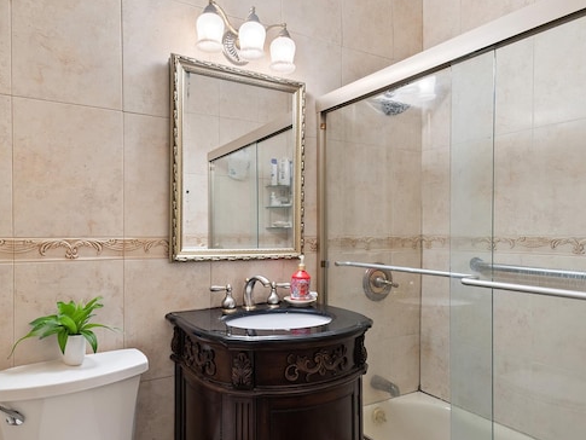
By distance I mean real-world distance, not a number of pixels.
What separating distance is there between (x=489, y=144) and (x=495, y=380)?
787 millimetres

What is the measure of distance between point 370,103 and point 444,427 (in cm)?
147

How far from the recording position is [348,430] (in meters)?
1.41

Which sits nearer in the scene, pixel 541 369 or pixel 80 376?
pixel 80 376

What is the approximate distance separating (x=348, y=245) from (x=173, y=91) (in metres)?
1.02

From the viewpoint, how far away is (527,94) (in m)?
1.57

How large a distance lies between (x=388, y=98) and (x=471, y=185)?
2.02 feet

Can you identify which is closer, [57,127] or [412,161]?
[57,127]

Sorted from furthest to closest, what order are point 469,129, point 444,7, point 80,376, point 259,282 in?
point 444,7
point 259,282
point 469,129
point 80,376

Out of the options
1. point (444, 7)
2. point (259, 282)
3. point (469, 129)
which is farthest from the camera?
point (444, 7)

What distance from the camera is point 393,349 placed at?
207 cm

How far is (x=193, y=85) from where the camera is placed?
5.49 ft

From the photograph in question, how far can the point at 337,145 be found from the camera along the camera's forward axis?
2034mm

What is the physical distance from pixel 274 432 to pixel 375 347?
0.84m

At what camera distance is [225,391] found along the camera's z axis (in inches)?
50.1

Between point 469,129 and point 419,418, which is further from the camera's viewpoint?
point 419,418

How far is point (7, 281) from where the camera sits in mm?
1308

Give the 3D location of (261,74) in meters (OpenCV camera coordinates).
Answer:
(-0.14, -0.63, 1.85)

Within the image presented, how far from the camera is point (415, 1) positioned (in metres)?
2.45

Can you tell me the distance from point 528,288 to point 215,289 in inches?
42.1

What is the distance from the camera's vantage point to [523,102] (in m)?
1.62

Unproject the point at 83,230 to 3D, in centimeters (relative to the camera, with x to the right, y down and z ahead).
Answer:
(-74, 4, 145)

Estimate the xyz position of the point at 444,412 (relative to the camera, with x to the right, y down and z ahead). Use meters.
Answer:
(0.67, 0.87, 1.96)
